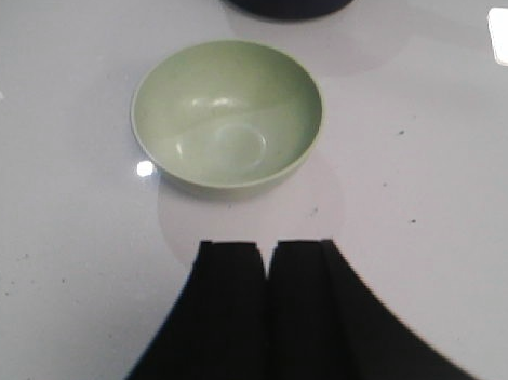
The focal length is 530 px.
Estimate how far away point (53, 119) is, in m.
0.432
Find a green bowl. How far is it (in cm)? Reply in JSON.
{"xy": [228, 112], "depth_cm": 44.6}
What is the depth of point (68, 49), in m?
0.480
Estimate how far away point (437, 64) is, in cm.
48.3
